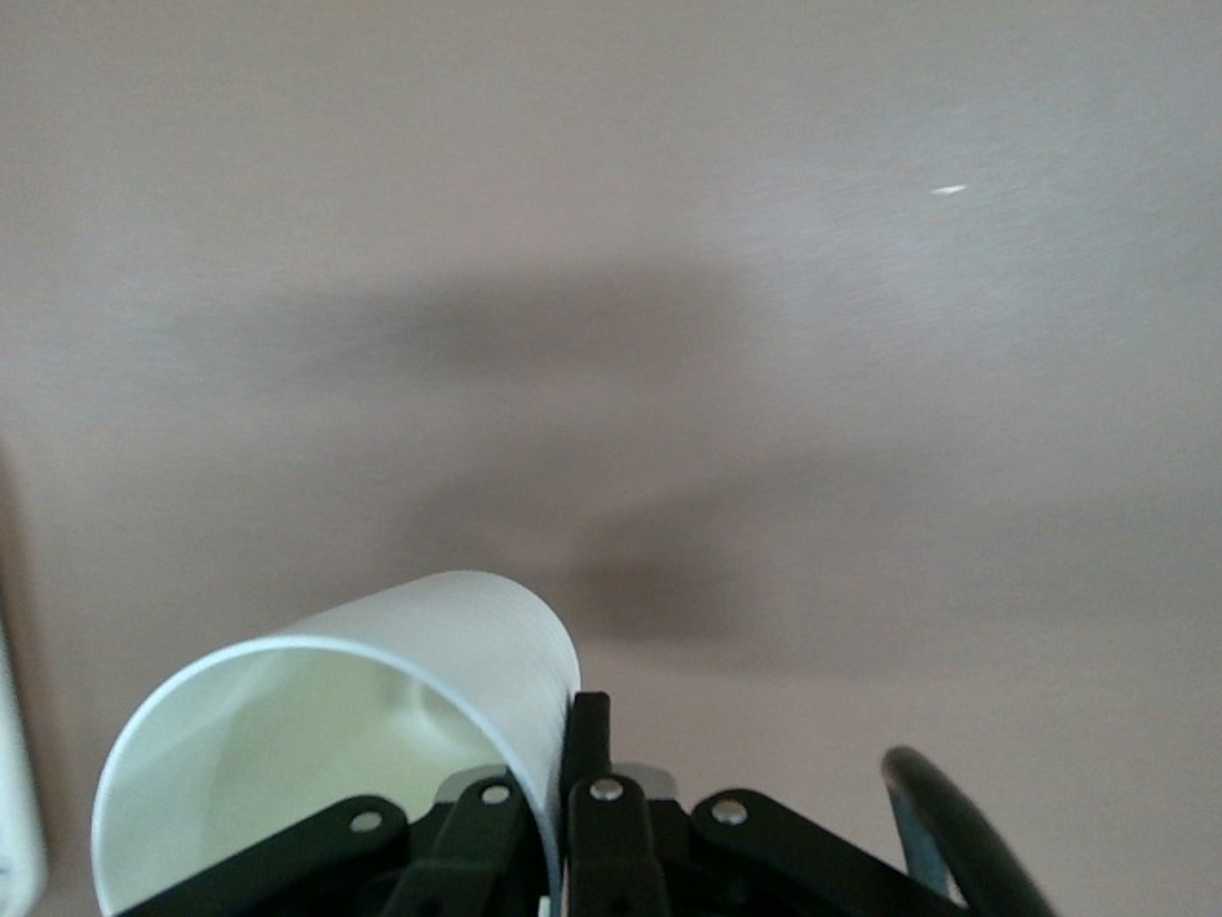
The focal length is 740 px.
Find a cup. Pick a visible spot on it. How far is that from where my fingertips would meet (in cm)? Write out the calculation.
Where the fingertips would meet: pixel (567, 730), depth ≈ 16.4 cm
Cup: pixel (294, 730), depth ≈ 16.1 cm
Forward = object depth − fingertip depth = 16.1 − 16.4 = -0.3 cm
Right of the fingertips ≈ -5.9 cm
Down from the fingertips ≈ -0.1 cm
Total distance = √(forward² + right² + down²) = √((-0.3)² + (-5.9)² + (-0.1)²) = 5.9 cm
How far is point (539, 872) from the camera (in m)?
0.120
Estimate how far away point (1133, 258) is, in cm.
20.3
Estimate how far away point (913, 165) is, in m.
0.206
